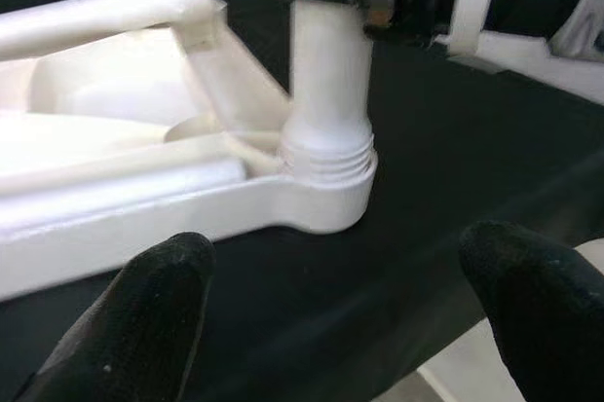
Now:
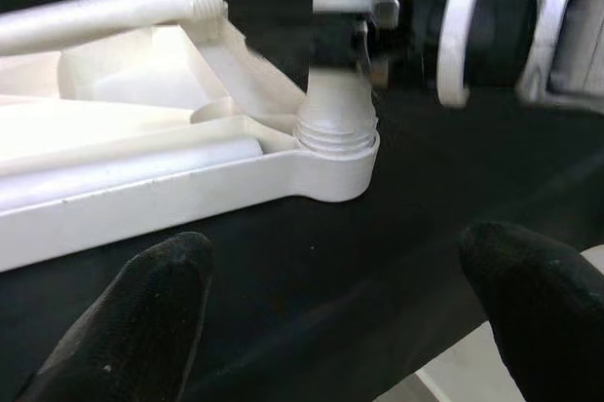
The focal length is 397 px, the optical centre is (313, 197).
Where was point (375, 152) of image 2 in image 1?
[372, 176]
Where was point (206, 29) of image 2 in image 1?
[199, 32]
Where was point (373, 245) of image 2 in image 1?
[368, 283]
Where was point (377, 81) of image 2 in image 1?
moved
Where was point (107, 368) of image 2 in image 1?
on the gripper
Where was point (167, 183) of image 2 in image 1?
[127, 219]
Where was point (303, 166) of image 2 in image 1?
[288, 193]
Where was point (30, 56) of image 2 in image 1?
[8, 65]
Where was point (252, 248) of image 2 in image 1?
[229, 288]
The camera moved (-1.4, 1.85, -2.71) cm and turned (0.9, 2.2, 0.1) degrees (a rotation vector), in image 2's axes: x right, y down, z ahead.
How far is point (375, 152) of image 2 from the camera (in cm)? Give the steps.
In image 1: (372, 176)
Lens distortion: small
With the camera's turn undone = (372, 176) rotated by (-0.9, -2.2, -0.1) degrees = (356, 182)
Disparity in y = 182 − 152 = 30 px
Pixels from centre = 182 − 197 = -15 px
Depth = (focal length × move down − pixels from centre × move ahead) ÷ disparity = (397 × 1.85 − (-15) × (-2.71)) ÷ 30 = (734.45 − 40.65) ÷ 30 = 693.8 ÷ 30 = 23.1 cm
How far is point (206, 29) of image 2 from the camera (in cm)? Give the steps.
In image 1: (199, 32)
Lens distortion: small
With the camera's turn undone = (199, 32) rotated by (-0.9, -2.2, -0.1) degrees = (183, 38)
Disparity in x = 183 − 206 = -23 px
Pixels from centre = 183 − 313 = -130 px
Depth = (focal length × move right − pixels from centre × move ahead) ÷ disparity = (397 × (-1.4) − (-130) × (-2.71)) ÷ (-23) = (-555.8 − 352.3) ÷ (-23) = -908.1 ÷ (-23) = 39.5 cm
